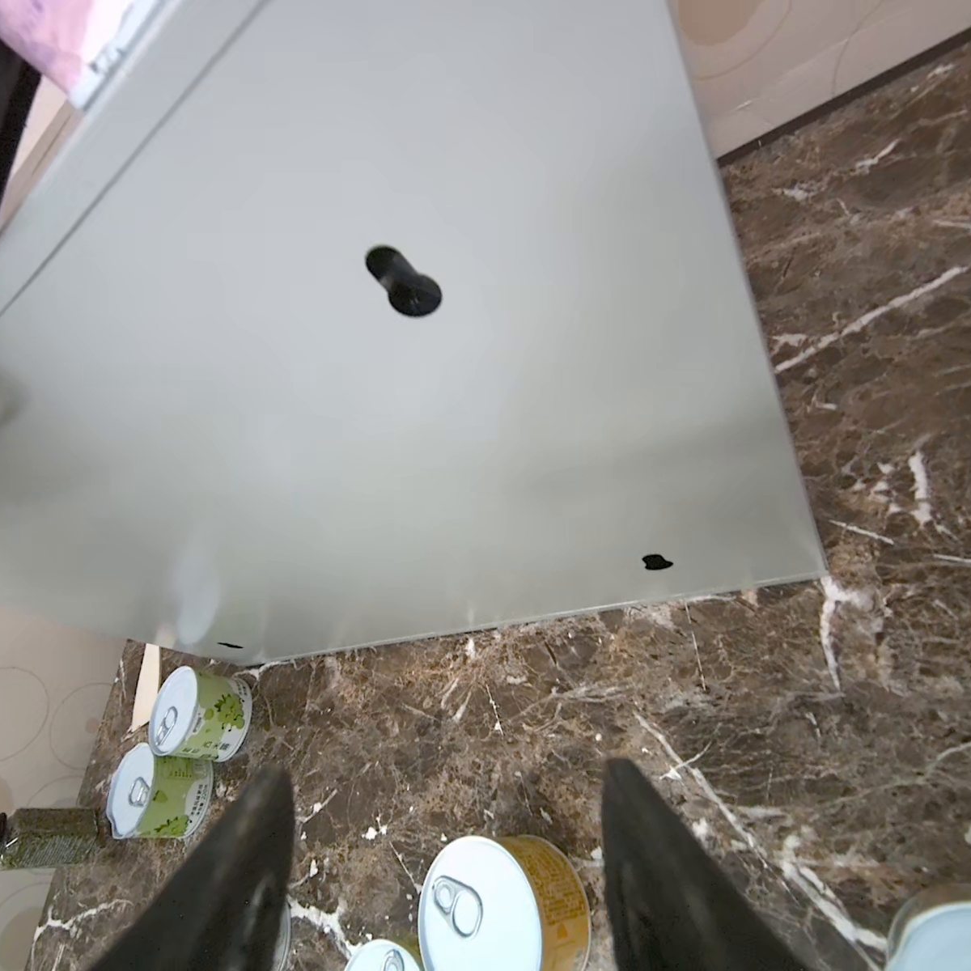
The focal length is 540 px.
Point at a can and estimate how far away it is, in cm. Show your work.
Location: (502, 908)
Edge pixels: (420, 903), (587, 903)
Apparent size = 587 - 420 = 167 px
Real size ≈ 9.2 cm
Depth = focal length * real size / apparent size = 540 * 9.2 / 167 = 29.7 cm
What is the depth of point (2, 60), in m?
0.128
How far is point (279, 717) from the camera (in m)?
0.516
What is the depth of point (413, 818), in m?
0.392
